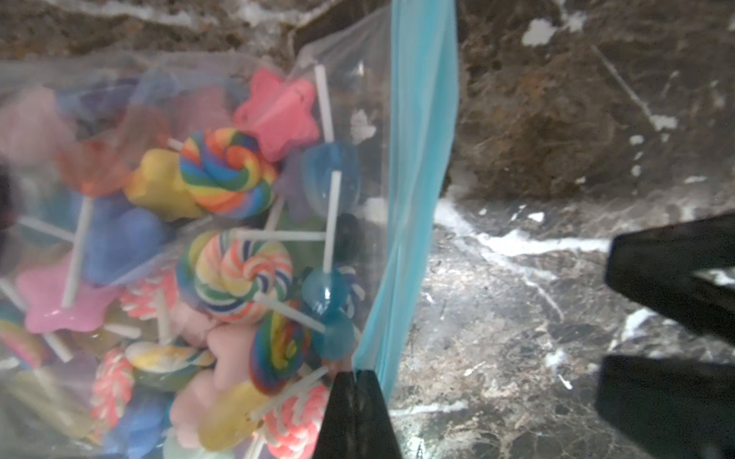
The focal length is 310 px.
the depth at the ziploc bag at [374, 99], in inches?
3.8
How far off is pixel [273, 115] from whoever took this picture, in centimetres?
8.5
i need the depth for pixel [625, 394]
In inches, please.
2.3
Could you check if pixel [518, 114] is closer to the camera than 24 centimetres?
yes
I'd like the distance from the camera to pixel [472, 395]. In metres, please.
0.134
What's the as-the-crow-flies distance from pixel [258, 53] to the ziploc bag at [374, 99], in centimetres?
3.8
